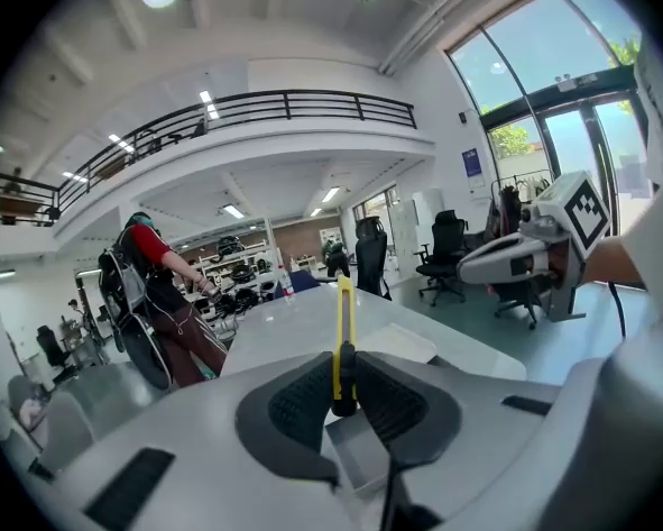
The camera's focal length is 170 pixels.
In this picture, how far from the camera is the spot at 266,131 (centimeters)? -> Approximately 187.8 centimeters.
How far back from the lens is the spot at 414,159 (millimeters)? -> Roughly 3137 millimeters from the viewpoint.
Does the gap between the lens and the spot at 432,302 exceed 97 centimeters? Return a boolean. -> true
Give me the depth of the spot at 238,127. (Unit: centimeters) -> About 175.6 centimeters from the camera.
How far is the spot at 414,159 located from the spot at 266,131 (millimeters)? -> 3015 millimeters or so.
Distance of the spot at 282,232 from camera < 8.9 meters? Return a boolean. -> true
